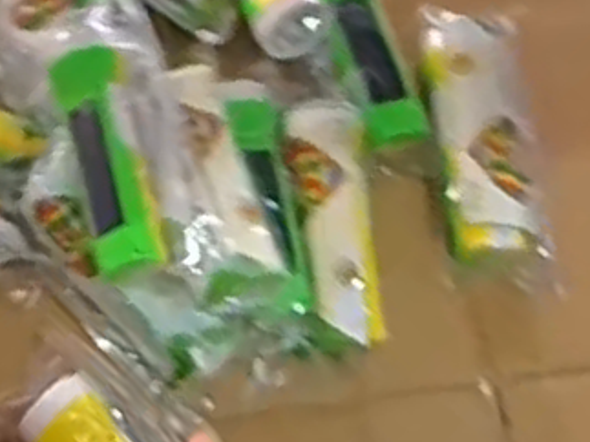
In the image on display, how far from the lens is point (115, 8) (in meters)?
0.787

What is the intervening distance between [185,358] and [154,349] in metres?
0.026

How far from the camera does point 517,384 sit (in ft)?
2.752

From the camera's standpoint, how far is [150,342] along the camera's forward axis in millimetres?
757

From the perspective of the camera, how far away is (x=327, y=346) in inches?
31.12

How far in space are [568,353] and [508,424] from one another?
7.0cm

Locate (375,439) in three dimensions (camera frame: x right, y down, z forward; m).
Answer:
(0.049, 0.140, 0.795)

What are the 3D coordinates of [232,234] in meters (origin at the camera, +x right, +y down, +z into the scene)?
(-0.039, 0.008, 0.735)

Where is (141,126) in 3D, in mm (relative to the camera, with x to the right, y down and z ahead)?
(-100, -61, 765)

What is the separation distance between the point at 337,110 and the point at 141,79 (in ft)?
0.452

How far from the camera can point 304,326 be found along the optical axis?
31.41 inches

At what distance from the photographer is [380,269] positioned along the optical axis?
0.818 meters

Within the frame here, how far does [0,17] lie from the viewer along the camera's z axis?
2.696 feet

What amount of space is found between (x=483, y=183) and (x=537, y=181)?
0.074m

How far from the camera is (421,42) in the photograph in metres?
0.868

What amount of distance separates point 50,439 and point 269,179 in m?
0.239

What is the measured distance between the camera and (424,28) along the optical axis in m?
0.873
